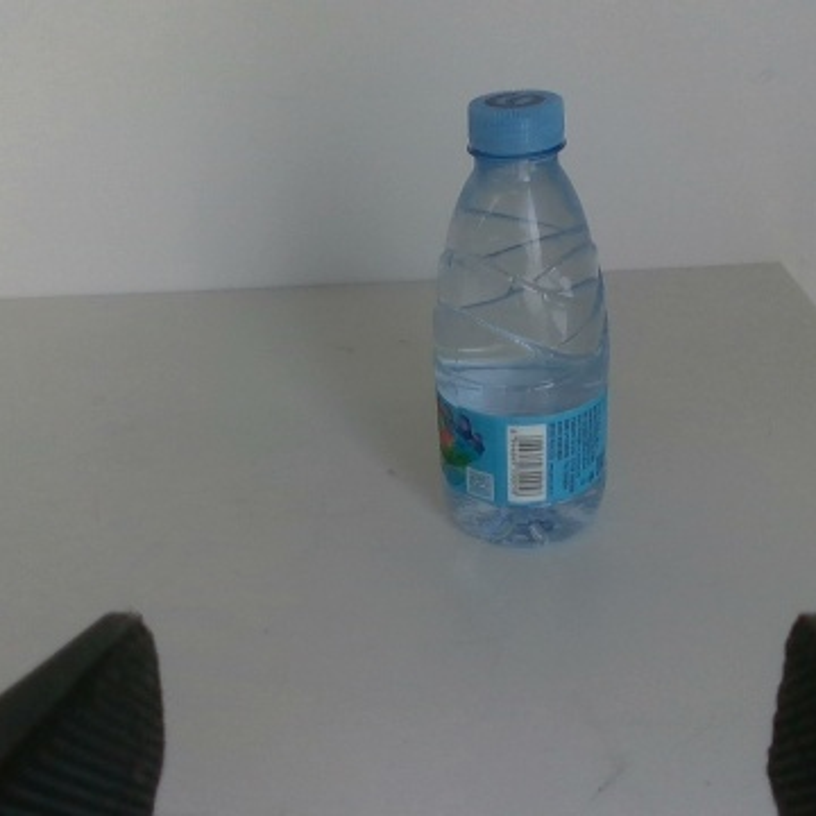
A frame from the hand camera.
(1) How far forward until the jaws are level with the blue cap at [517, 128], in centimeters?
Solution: 23.2 cm
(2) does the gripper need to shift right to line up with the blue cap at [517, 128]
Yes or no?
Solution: yes
